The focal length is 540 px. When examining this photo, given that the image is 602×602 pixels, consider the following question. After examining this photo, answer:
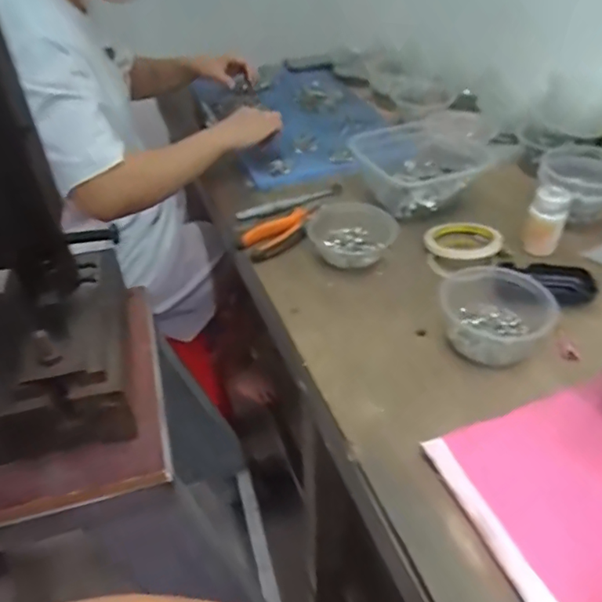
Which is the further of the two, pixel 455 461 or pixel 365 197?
pixel 365 197

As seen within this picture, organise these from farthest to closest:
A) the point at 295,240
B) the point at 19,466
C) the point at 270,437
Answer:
the point at 270,437, the point at 295,240, the point at 19,466

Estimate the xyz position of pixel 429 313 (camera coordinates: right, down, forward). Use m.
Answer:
(0.146, 0.014, 0.611)

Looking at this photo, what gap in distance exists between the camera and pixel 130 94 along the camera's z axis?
102.1 centimetres

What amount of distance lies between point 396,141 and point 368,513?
610 millimetres

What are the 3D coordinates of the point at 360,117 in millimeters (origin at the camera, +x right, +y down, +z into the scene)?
(121, -369, 1079)

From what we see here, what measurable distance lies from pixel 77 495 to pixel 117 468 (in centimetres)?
4.2

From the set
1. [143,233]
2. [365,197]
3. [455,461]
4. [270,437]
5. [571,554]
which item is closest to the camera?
[571,554]

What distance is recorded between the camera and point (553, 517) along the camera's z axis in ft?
1.417

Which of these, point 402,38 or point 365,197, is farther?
point 402,38

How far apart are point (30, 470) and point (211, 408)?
16.46 inches

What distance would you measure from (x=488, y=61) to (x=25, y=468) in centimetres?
148.9

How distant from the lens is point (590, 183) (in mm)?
766

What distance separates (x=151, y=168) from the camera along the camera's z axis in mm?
760

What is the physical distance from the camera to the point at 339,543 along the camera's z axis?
2.821 ft

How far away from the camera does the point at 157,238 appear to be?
972mm

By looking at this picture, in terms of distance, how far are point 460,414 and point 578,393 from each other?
0.117 metres

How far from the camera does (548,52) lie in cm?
147.6

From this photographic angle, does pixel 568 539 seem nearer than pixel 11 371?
Yes

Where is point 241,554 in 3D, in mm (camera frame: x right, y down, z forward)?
(-128, 540, 1143)

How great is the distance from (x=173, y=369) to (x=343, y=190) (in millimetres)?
383

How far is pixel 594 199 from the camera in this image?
0.739 m

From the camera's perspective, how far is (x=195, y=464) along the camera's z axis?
101.1 cm
